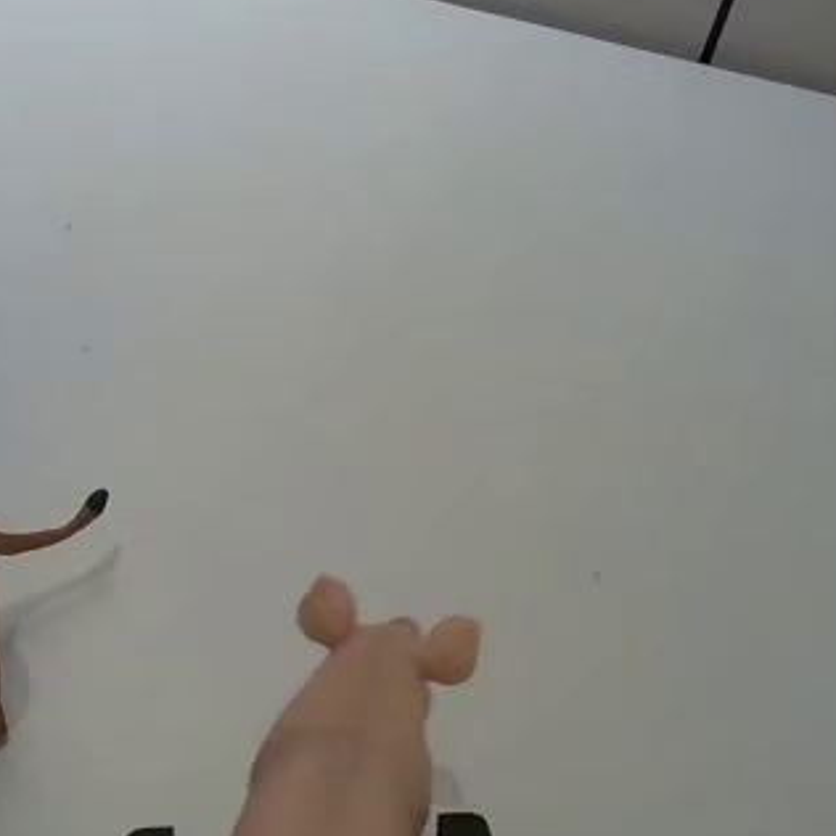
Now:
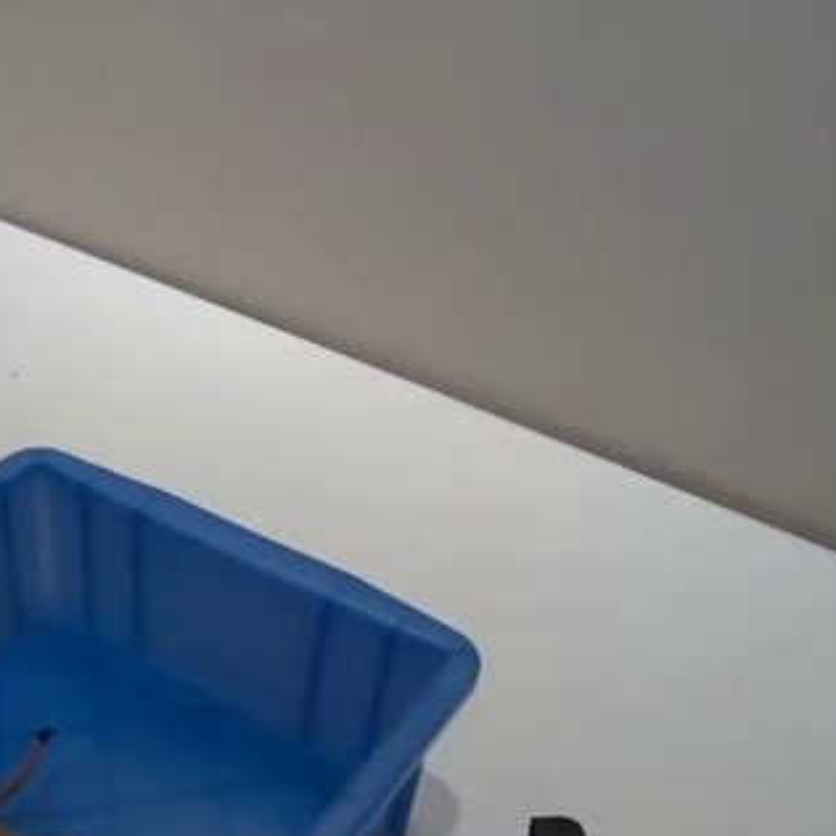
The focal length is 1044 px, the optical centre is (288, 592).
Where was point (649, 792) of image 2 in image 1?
[211, 217]
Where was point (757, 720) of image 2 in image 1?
[339, 143]
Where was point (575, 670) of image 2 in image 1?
[132, 124]
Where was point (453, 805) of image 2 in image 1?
out of view
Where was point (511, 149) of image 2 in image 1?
out of view
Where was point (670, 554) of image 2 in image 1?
[252, 13]
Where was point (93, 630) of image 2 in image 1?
out of view
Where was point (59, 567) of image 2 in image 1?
out of view
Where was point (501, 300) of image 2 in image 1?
out of view
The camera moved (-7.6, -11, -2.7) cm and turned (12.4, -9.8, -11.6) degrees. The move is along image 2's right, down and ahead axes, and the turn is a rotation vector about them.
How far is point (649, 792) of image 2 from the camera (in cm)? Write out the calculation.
Same point in image 1: (211, 217)
Lens distortion: small
With the camera's turn undone = (211, 217) rotated by (-12.4, 9.8, 11.6) degrees = (440, 465)
Parallax in y = 465 - 792 = -327 px
Pixels from centre = 465 - 592 = -127 px
Depth = (focal length * move down - pixels from centre * move ahead) / parallax = (1044 * (-11) - (-127) * (-2.7)) / (-327) = (-11484 - 342.9) / (-327) = -11826.9 / (-327) = 36.2 cm
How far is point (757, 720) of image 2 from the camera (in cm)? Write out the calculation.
Same point in image 1: (339, 143)
Lens distortion: small
With the camera's turn undone = (339, 143) rotated by (-12.4, 9.8, 11.6) degrees = (576, 418)
Parallax in y = 418 - 720 = -302 px
Pixels from centre = 418 - 592 = -174 px
Depth = (focal length * move down - pixels from centre * move ahead) / parallax = (1044 * (-11) - (-174) * (-2.7)) / (-302) = (-11484 - 469.8) / (-302) = -11953.8 / (-302) = 39.6 cm
